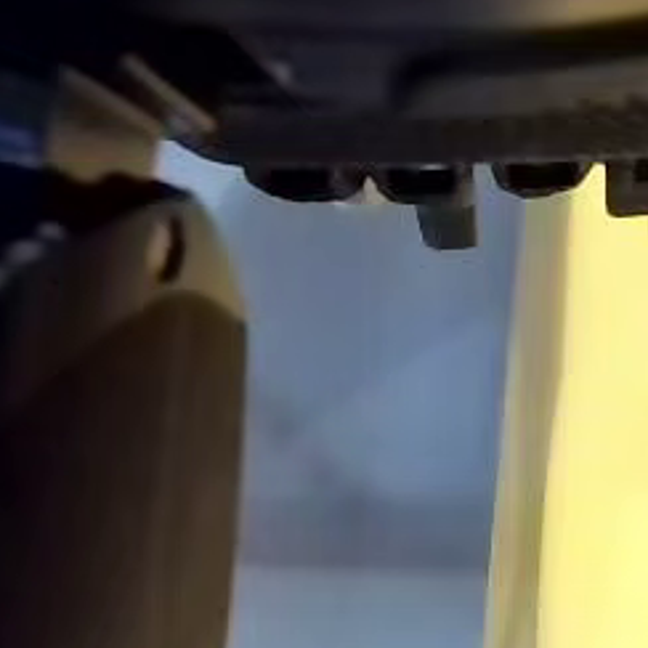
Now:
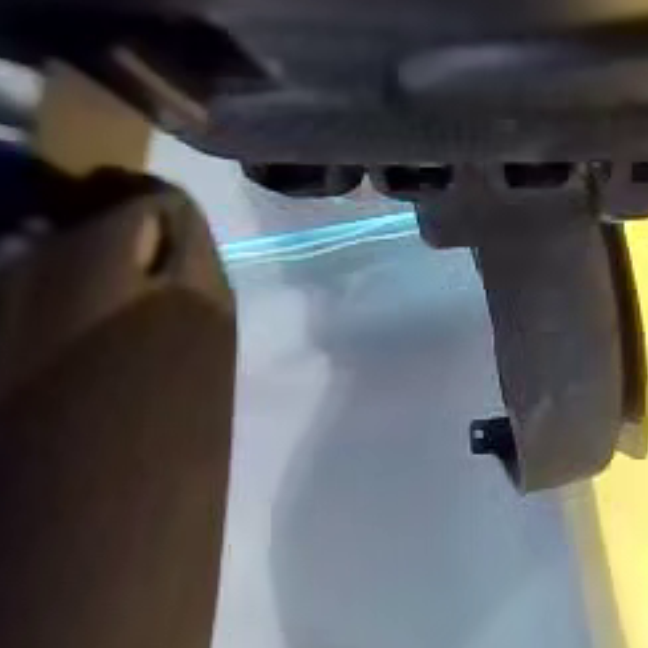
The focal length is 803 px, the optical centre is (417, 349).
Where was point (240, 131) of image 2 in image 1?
on the gripper
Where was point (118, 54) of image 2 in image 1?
on the gripper
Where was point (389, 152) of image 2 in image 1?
on the gripper
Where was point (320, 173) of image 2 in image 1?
on the gripper
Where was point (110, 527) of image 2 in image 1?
on the gripper
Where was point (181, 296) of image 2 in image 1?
on the gripper
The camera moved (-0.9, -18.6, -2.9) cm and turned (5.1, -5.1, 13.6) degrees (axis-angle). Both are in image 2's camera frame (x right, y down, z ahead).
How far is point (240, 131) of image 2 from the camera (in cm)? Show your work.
Same point in image 1: it moves with the camera, so can't triangulate
Depth by eye: about 6.5 cm
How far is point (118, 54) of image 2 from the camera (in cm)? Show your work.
Same point in image 1: it moves with the camera, so can't triangulate
Depth by eye: about 5.4 cm
